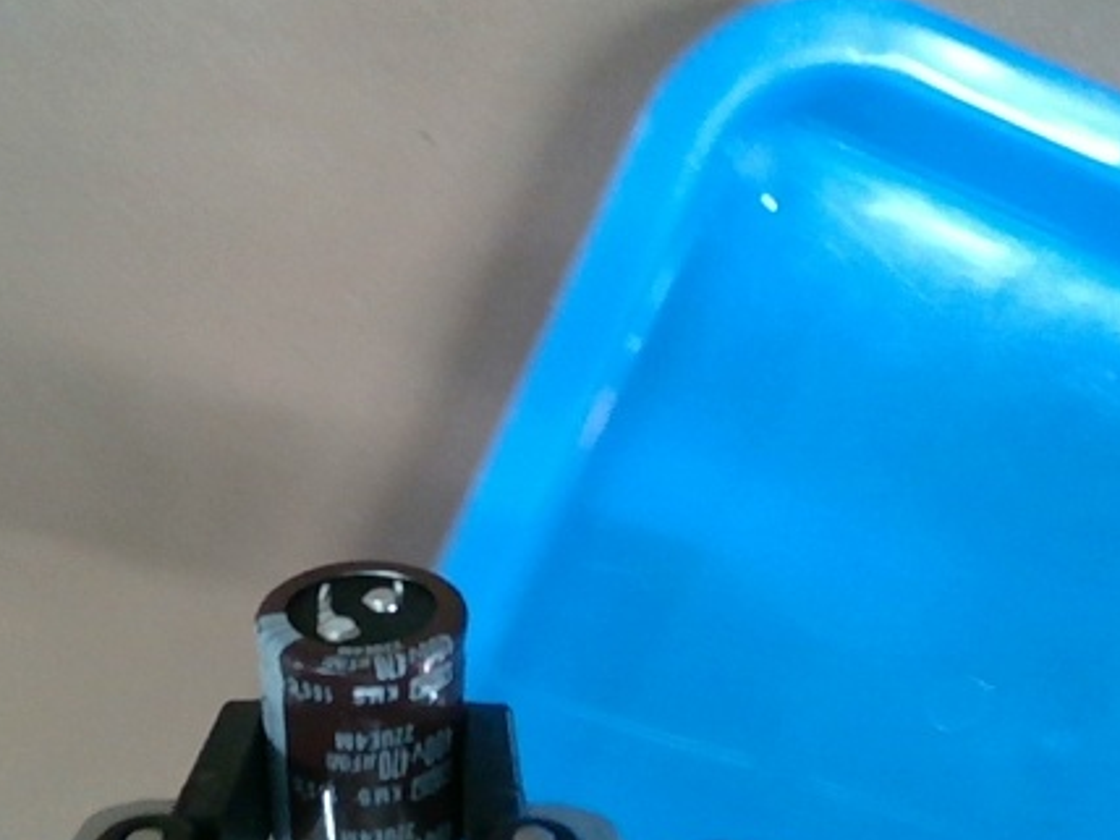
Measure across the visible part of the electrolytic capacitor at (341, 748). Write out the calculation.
Real size ≈ 2.7 cm
Endpoints: (273, 748), (461, 748)
Apparent size = 461 - 273 = 188 px
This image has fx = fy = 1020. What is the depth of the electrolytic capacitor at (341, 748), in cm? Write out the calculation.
Distance from the camera = focal length × real size / apparent size = 1020 × 2.7 / 188 = 14.6 cm
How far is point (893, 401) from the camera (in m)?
0.227
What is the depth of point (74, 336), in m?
0.234
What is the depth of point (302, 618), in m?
0.146
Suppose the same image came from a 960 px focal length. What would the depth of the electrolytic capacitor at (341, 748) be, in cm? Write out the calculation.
Distance from the camera = focal length × real size / apparent size = 960 × 2.7 / 188 = 13.8 cm
